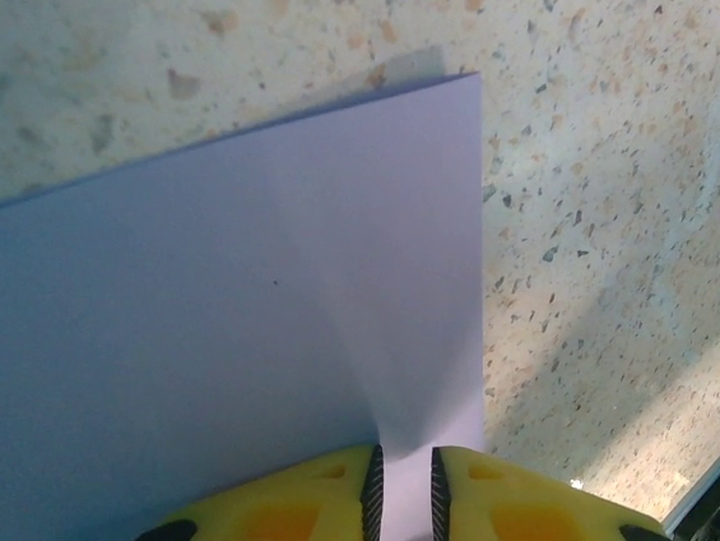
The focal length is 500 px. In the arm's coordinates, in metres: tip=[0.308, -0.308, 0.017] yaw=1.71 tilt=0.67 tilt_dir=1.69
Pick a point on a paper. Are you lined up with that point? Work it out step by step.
Paper: pixel (223, 313)
Spot straight below the gripper: (390, 454)
Gap right in the image ≈ -0.027 m
Gap up in the image ≈ 0.041 m
Image right, in the arm's axes = (cos(yaw), sin(yaw)) = (cos(1.71), sin(1.71)) = (-0.139, 0.990)
Image up, in the arm's axes = (-sin(yaw), cos(yaw)) = (-0.990, -0.139)
Move = gap right · image right + gap up · image up = -0.027 · (-0.139, 0.990) + 0.041 · (-0.990, -0.139) = (-0.037, -0.032) m
New position = tip + move = (0.308, -0.308) + (-0.037, -0.032) = (0.271, -0.340) m
Length of the move = √((-0.037)² + (-0.032)²) = 0.049 m
Lined up (within 0.02 m)? 0.049 ≥ 0.02, so no
